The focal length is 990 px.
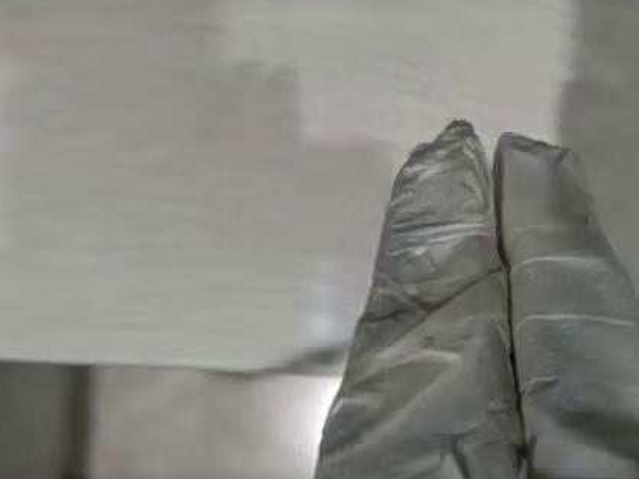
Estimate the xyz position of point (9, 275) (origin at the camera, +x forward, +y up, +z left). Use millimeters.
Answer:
(320, -11, 97)

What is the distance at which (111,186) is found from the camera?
322 millimetres

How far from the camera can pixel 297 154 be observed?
1.044 feet

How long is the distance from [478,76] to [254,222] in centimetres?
8.6

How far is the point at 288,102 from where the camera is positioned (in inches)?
12.61

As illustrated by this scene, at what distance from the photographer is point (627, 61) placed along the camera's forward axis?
0.31 metres

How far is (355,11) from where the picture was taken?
320mm

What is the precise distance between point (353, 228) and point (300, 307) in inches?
1.19

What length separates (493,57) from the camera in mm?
314

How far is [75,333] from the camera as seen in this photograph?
31.5 cm

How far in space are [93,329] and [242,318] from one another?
0.05 meters

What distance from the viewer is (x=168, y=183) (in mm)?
321

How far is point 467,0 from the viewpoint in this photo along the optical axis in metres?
0.32

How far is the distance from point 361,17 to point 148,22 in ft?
0.23

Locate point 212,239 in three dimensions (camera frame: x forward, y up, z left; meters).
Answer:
(0.316, 0.000, 0.033)

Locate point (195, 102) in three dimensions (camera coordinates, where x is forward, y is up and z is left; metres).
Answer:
(0.323, 0.045, 0.040)
